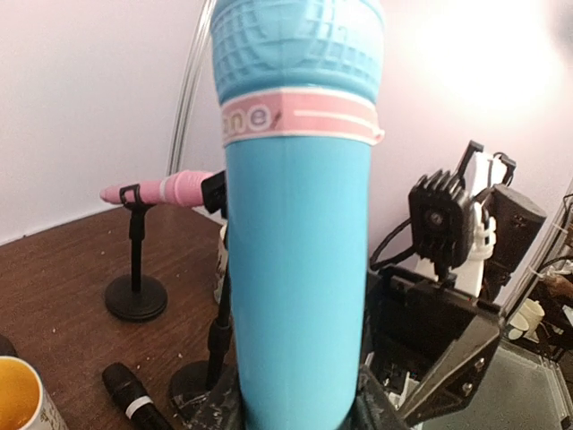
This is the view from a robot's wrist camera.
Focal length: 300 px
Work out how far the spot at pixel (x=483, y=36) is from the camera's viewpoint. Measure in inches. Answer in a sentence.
The distance between the camera and the spot at pixel (x=483, y=36) comes out to 18.7 inches.
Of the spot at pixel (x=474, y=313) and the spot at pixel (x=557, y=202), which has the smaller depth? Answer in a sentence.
Measured from the camera, the closer of the spot at pixel (x=474, y=313) and the spot at pixel (x=557, y=202) is the spot at pixel (x=474, y=313).
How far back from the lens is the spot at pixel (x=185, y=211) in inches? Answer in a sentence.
Seen from the camera, the spot at pixel (x=185, y=211) lies at a depth of 31.7 inches.
